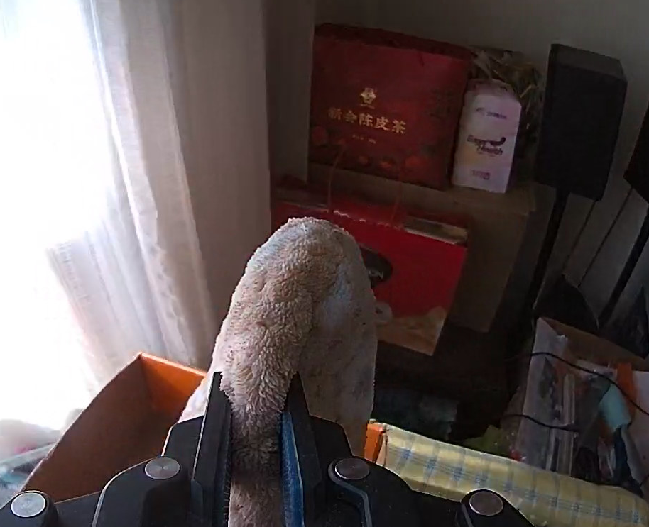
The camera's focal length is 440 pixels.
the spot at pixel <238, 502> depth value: 4 inches
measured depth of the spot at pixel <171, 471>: 3 inches
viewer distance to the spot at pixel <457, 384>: 28 inches
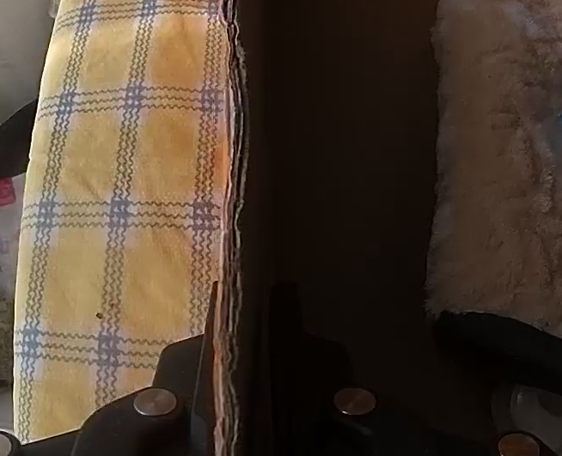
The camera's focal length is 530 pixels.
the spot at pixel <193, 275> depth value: 8 inches
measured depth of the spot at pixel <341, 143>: 7 inches
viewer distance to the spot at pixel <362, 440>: 3 inches
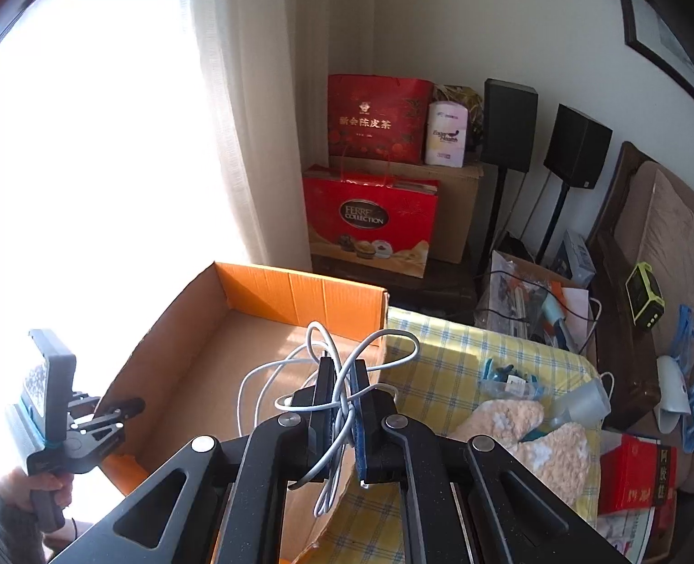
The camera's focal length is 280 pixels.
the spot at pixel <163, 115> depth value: 11 inches
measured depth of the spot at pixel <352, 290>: 12 inches
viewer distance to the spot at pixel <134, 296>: 15 inches
